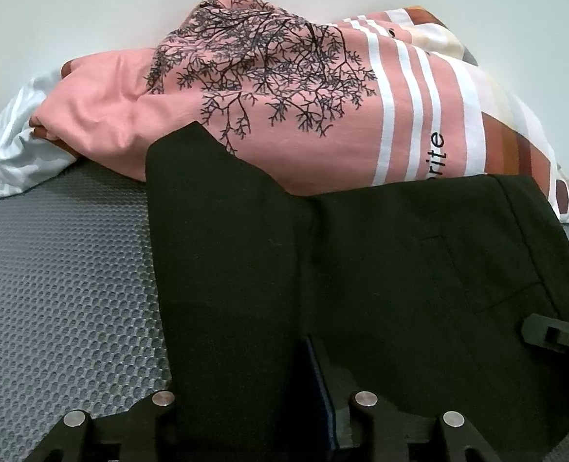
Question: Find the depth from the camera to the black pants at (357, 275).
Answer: About 15.1 centimeters.

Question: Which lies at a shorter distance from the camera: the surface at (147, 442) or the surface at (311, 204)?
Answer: The surface at (147, 442).

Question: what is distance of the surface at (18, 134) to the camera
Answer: About 17.4 centimeters.

